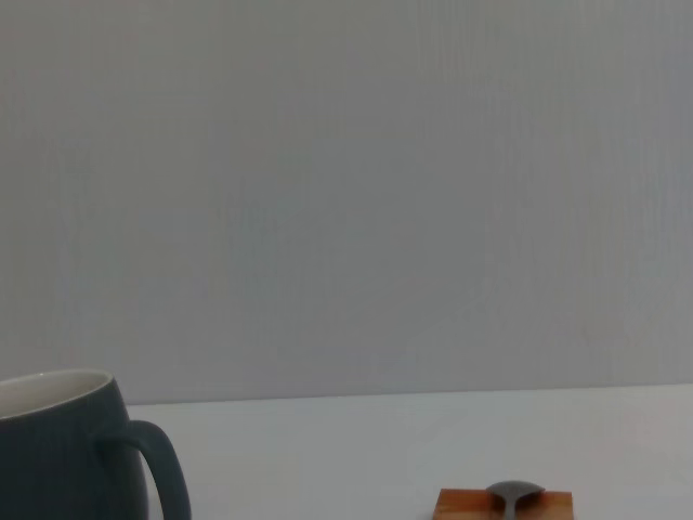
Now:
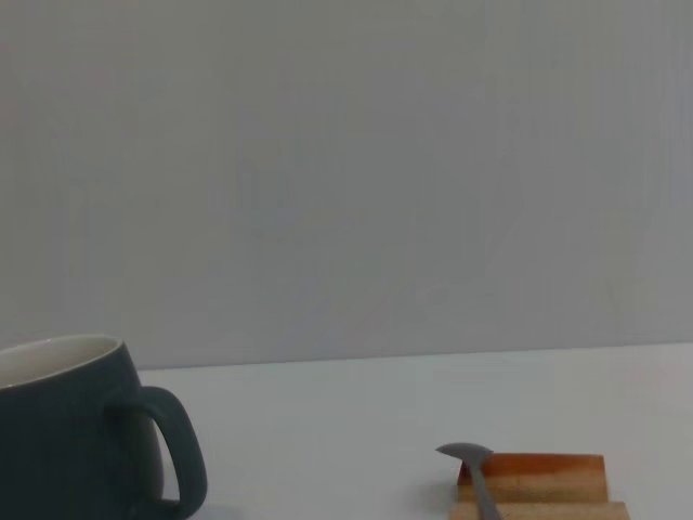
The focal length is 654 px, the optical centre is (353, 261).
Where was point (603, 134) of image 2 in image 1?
[577, 183]
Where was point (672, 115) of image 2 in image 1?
[642, 166]
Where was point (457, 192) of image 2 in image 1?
[438, 235]
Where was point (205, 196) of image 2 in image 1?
[195, 235]
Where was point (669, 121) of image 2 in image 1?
[639, 172]
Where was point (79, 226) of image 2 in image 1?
[72, 263]
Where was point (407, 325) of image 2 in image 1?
[390, 363]
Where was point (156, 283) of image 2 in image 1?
[145, 319]
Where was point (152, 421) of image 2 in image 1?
[139, 455]
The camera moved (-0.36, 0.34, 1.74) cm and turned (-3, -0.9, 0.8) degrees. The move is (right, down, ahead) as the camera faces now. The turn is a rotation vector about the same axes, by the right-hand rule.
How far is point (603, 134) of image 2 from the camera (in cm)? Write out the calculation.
Match in image 1: (577, 183)
Lens distortion: small
Corrected for the turn = (577, 183) rotated by (3, 0.9, -0.8) degrees = (589, 144)
Parallax in x = 589 - 603 = -14 px
Pixels from centre = 589 - 353 = 236 px
Depth = (focal length * move right - pixels from centre * move ahead) / parallax = (654 * (-0.36) - 236 * 1.74) / (-14) = (-235.44 - 410.64) / (-14) = -646.08 / (-14) = 46.1 cm
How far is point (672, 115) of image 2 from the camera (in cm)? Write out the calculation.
Match in image 1: (642, 166)
Lens distortion: small
Corrected for the turn = (642, 166) rotated by (3, 0.9, -0.8) degrees = (655, 126)
Parallax in x = 655 - 672 = -17 px
Pixels from centre = 655 - 353 = 302 px
Depth = (focal length * move right - pixels from centre * move ahead) / parallax = (654 * (-0.36) - 302 * 1.74) / (-17) = (-235.44 - 525.48) / (-17) = -760.92 / (-17) = 44.8 cm
